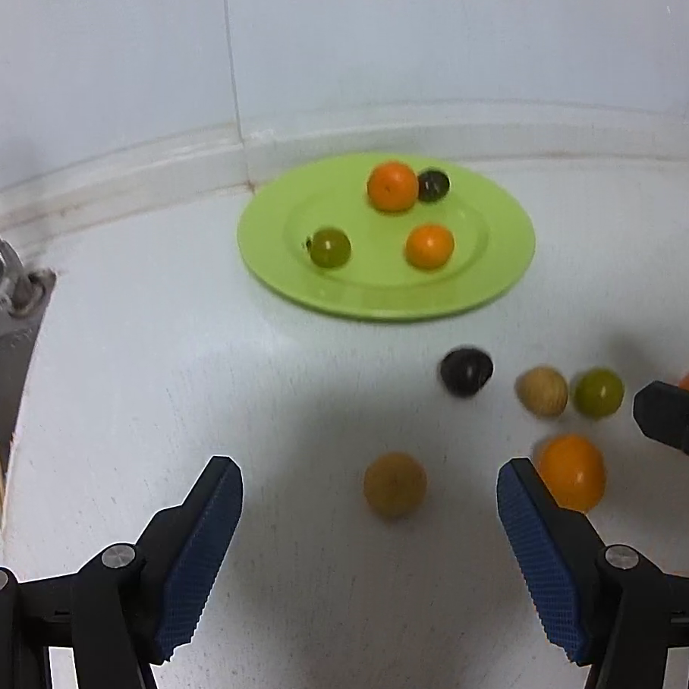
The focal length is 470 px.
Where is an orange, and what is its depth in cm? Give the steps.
Position in the image: (389, 184)
Edge pixels: (366, 186), (417, 186)
Size in pixels = 417 − 366 = 51 px
Real size ≈ 3.9 cm
Distance = focal length × real size / size in pixels = 470 × 3.9 / 51 = 35.9 cm
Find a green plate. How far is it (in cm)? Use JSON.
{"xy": [376, 284], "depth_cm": 30.1}
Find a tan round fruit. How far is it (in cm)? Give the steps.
Position in the image: (394, 482)
Edge pixels: (371, 508), (417, 462)
Size in pixels = √((417 − 371)² + (508 − 462)²) = 65 px
Real size ≈ 2.8 cm
Distance = focal length × real size / size in pixels = 470 × 2.8 / 65 = 20.2 cm
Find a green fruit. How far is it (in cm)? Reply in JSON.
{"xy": [600, 390], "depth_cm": 22.3}
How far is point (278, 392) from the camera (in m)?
0.247
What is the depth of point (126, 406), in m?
0.238
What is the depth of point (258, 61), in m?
0.337
